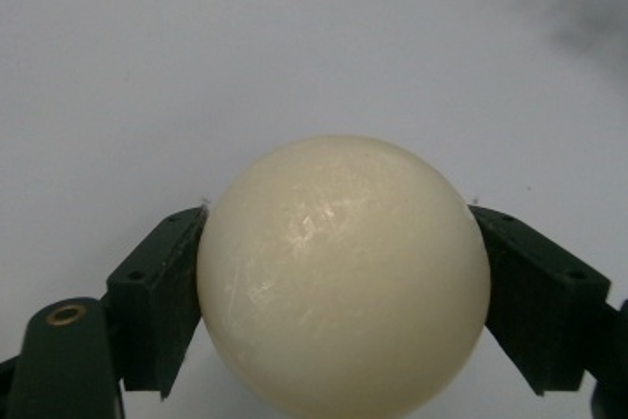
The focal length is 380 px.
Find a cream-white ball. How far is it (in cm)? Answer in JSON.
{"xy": [344, 271], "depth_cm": 7.0}
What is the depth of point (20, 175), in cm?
18.3
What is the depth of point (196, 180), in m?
0.18
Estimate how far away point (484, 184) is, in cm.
18.9
